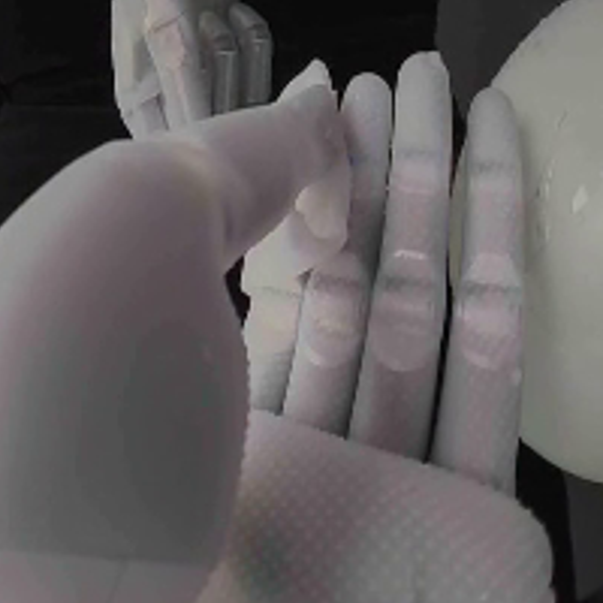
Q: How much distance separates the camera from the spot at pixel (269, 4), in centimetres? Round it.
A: The spot at pixel (269, 4) sits about 100 centimetres away.
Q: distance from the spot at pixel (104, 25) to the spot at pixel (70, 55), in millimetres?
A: 200 millimetres
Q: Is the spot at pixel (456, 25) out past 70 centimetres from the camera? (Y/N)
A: N
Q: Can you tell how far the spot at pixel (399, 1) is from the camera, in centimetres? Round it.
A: Maybe 97 centimetres.
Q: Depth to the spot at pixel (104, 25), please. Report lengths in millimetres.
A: Approximately 970 millimetres.
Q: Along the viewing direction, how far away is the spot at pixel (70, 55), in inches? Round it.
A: Approximately 42 inches.
